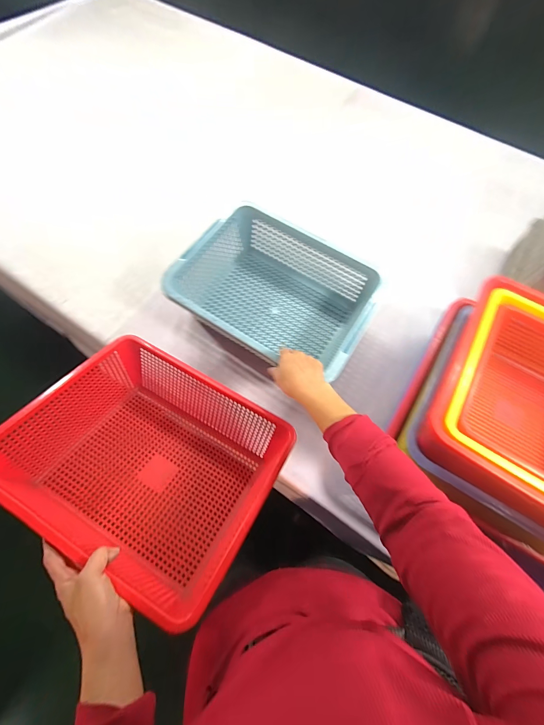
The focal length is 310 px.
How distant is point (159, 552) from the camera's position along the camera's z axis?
489 mm

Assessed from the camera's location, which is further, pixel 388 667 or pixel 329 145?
pixel 329 145

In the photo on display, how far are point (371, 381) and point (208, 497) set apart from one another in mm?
413

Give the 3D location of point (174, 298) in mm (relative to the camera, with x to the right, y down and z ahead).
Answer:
(-191, -126, 603)

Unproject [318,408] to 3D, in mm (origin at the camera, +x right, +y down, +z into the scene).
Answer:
(63, 63, 418)

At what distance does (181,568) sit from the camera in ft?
1.575

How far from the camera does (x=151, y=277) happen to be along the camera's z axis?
0.782 meters

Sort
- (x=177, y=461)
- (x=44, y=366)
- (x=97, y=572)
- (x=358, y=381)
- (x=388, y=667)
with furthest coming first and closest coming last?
(x=44, y=366)
(x=358, y=381)
(x=177, y=461)
(x=97, y=572)
(x=388, y=667)

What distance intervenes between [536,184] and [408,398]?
82.4 centimetres

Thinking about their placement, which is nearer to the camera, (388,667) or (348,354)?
(388,667)

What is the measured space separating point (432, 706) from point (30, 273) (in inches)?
39.70

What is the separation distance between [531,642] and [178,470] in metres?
0.513

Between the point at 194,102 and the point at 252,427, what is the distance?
3.828ft

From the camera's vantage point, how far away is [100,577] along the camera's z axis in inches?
13.42

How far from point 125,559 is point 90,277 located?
0.646 m

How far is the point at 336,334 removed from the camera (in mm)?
710

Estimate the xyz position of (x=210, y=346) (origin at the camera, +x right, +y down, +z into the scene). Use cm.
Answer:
(-14.3, -3.6, 71.0)

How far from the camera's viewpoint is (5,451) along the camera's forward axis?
1.509ft

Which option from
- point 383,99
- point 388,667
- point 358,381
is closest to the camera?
point 388,667

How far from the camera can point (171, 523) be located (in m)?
0.517

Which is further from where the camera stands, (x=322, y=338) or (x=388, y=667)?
(x=322, y=338)

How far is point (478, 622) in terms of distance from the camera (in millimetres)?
200

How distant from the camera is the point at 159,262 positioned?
2.618ft
